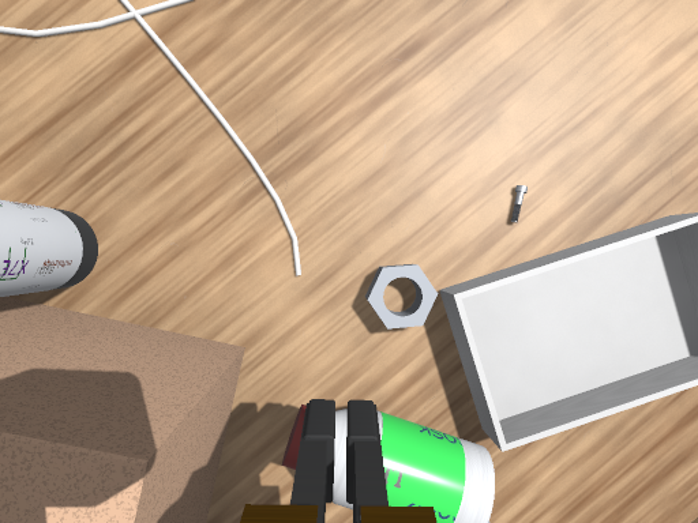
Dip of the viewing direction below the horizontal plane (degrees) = 87
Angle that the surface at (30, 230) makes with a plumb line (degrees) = 0
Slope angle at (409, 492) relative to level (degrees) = 4
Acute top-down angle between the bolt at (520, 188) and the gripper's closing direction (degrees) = 79
